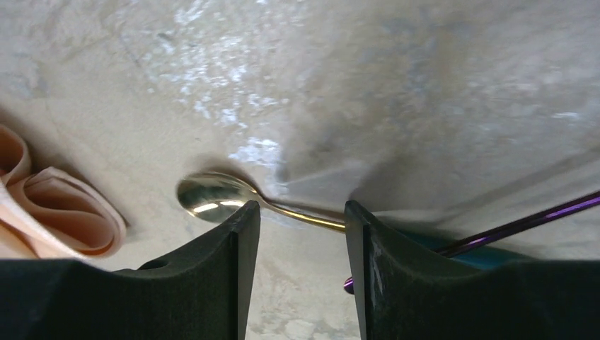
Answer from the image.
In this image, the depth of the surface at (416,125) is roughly 11.6 centimetres.
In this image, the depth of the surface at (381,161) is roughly 13.0 centimetres.
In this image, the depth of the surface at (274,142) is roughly 14.2 centimetres.
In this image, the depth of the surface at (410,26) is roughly 9.6 centimetres.
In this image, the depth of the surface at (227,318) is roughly 8.7 centimetres.
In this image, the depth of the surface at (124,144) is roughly 18.0 centimetres.
